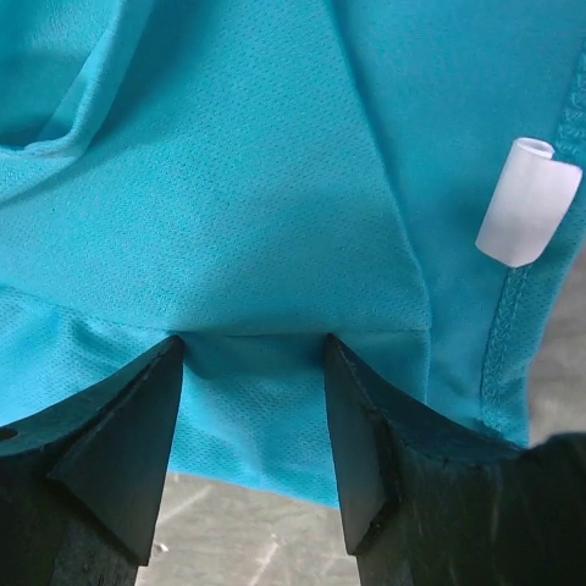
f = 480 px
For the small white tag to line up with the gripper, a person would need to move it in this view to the left.
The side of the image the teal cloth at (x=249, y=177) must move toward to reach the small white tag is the right.
